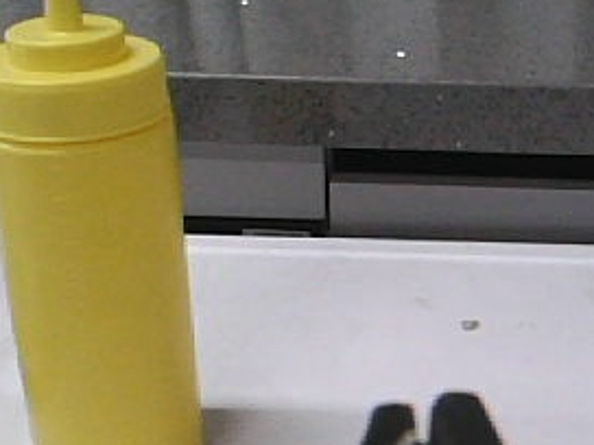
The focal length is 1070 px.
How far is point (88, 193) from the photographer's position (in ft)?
1.166

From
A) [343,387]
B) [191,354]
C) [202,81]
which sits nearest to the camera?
[191,354]

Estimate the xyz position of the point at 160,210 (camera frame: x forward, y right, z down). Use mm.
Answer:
(374, -46, -4)

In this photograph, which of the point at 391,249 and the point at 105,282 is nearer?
the point at 105,282

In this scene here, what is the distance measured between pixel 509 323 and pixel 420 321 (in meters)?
0.043

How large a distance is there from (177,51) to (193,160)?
65mm

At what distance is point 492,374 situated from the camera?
47.6cm

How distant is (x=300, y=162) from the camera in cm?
60.4

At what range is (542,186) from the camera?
58.9 cm

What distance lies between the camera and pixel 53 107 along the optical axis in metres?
0.344

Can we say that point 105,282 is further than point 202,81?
No

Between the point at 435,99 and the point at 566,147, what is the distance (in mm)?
74

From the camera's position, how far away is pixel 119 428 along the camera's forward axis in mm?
396

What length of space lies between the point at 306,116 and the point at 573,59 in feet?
0.505

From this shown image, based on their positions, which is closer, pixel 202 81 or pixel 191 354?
pixel 191 354

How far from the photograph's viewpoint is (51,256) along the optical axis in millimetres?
364

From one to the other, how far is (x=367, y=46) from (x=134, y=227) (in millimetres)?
290

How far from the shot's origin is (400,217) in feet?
1.996

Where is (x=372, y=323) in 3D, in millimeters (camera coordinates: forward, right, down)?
(522, 36, 49)

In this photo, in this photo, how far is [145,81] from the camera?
0.358m

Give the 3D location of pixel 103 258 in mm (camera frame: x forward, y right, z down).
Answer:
(366, -63, 12)

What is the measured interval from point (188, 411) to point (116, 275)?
0.238 ft

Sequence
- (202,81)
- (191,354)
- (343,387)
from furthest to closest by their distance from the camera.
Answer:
(202,81) > (343,387) > (191,354)
